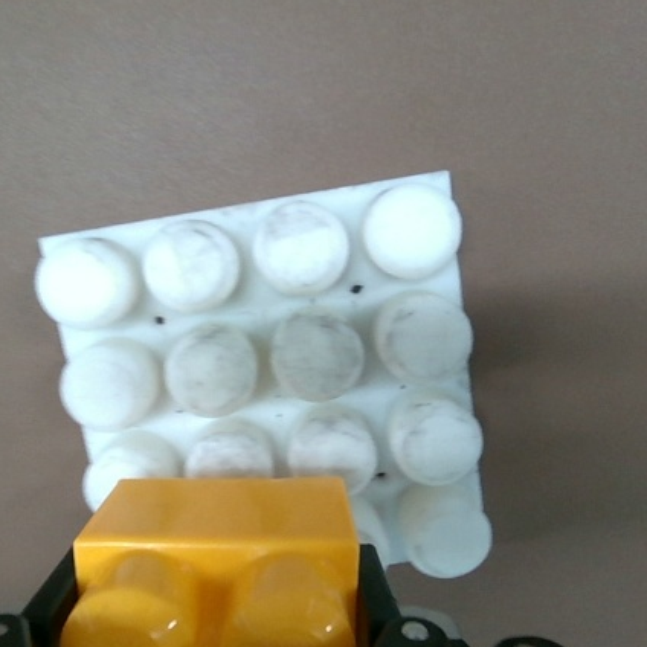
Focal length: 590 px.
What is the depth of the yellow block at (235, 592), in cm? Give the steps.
Real size ~ 5.7 cm
Endpoints: (80, 592), (354, 592)
Size in pixels = 354 - 80 = 274 px
Distance = focal length * real size / size in pixels = 590 * 5.7 / 274 = 12.3 cm
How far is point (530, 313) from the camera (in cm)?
19.1
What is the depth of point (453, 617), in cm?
21.4
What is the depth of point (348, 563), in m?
0.127
